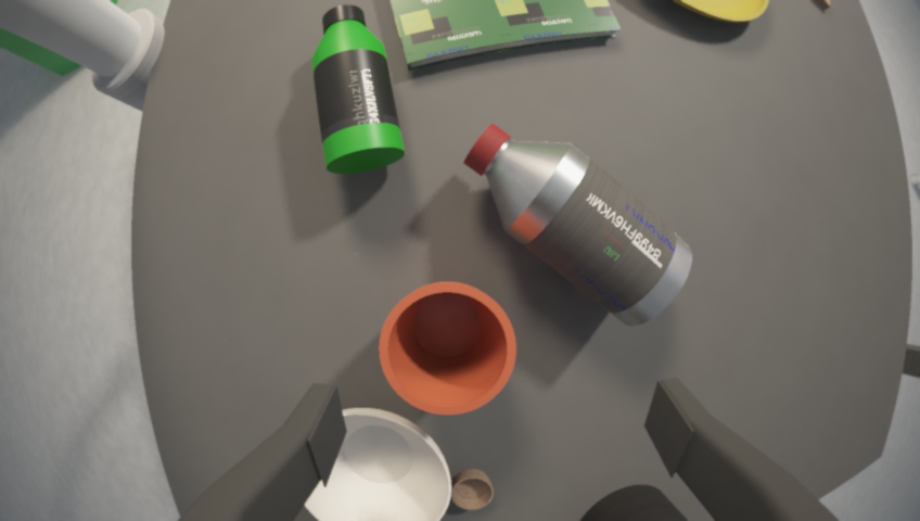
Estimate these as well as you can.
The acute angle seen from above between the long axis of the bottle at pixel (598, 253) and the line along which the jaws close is 36°.
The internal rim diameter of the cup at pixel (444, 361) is 5.7 cm.
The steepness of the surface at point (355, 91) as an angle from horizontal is 11°.
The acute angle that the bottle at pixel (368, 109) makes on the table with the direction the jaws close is 78°.
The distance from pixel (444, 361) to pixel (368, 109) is 16.3 cm.
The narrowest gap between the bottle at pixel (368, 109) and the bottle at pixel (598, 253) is 3.7 cm.
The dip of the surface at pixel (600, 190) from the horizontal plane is 21°.
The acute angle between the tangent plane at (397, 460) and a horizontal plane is 0°.
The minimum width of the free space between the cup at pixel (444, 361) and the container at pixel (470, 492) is 8.3 cm.
